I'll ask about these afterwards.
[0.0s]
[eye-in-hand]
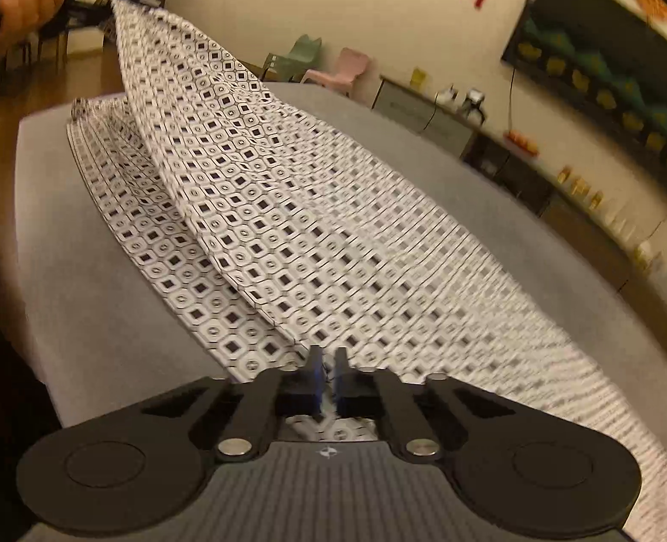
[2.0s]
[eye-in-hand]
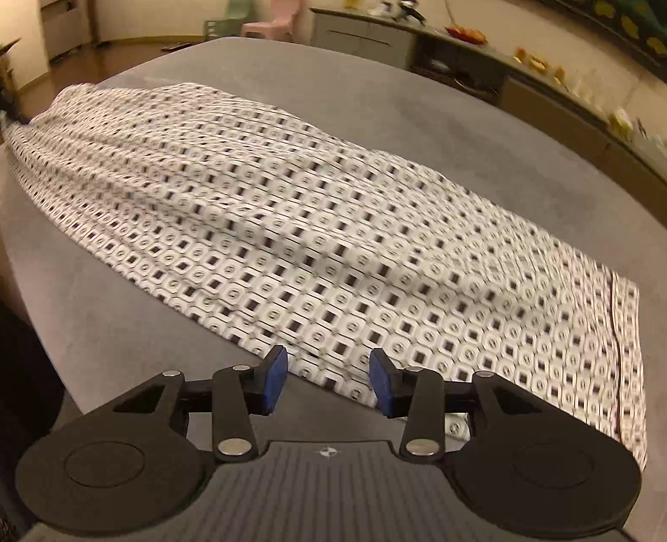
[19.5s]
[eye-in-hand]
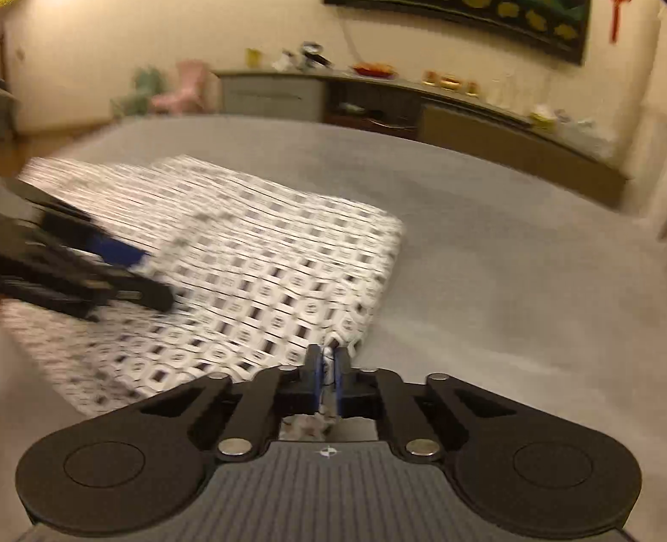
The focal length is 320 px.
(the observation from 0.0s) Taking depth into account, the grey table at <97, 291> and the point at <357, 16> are 8.1 ft apart.
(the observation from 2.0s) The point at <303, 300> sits 0.7 ft from the camera.
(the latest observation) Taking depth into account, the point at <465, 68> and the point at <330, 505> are 6.1 ft apart.
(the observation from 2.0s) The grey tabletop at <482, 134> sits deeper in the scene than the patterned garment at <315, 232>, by 0.8 ft.
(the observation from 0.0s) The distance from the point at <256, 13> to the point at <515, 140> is 8.6 ft.
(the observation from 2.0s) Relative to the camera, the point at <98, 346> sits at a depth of 0.5 ft.
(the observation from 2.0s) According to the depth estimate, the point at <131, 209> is 0.8 ft from the camera.
